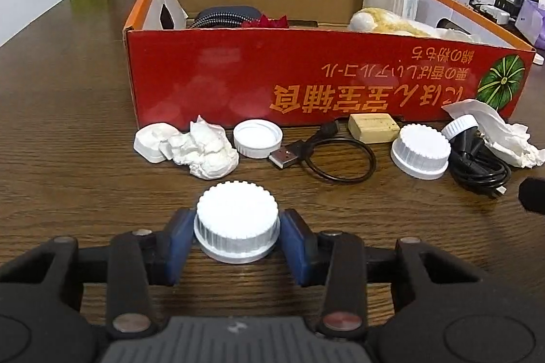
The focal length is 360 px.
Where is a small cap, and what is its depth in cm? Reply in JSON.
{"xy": [257, 138], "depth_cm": 22.3}
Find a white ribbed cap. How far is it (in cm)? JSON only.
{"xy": [236, 228], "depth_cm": 15.3}
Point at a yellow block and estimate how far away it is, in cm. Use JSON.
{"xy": [374, 126], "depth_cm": 23.3}
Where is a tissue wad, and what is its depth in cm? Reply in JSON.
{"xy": [204, 146], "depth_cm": 20.1}
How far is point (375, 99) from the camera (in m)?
0.241
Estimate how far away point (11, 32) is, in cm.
72.5
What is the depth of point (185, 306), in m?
0.139
